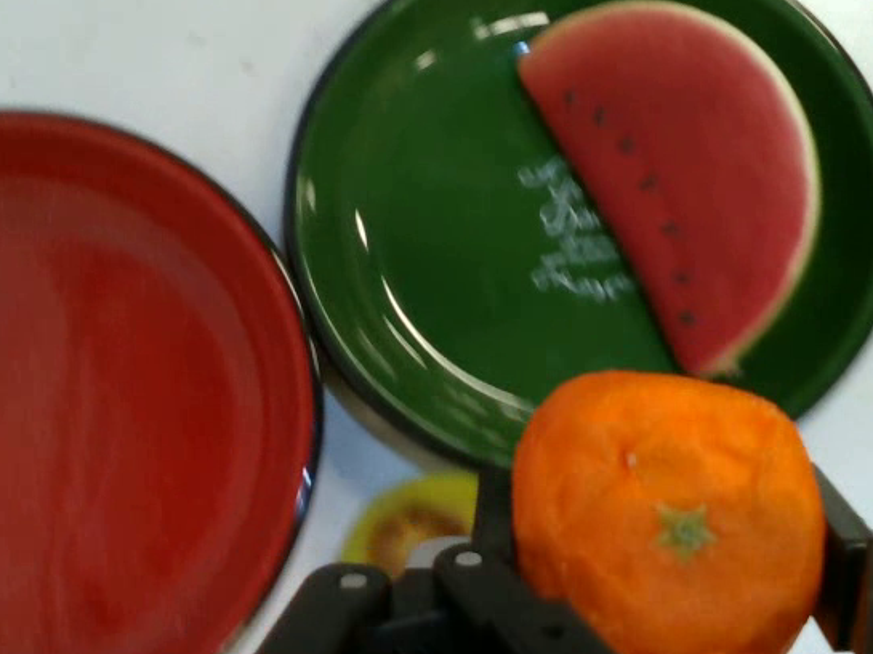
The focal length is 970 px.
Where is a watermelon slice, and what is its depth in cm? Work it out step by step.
Position in the image: (681, 127)
Edges: (611, 3), (781, 308)
Size in the image = sqrt((781 - 611)^2 + (308 - 3)^2) = 349 px
Actual size: about 13.1 cm
Depth = focal length * actual size / size in the image = 970 * 13.1 / 349 = 36.4 cm
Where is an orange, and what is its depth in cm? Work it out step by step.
Position in the image: (667, 504)
Edges: (514, 519), (824, 519)
Size in the image = 824 - 514 = 310 px
Actual size: about 4.7 cm
Depth = focal length * actual size / size in the image = 970 * 4.7 / 310 = 14.7 cm
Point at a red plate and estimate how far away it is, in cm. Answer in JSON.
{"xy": [140, 383], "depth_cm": 36.0}
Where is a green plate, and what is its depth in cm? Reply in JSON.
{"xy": [428, 180], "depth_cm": 38.6}
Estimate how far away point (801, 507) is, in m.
0.147
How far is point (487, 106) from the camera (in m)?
0.395
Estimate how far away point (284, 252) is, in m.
0.378
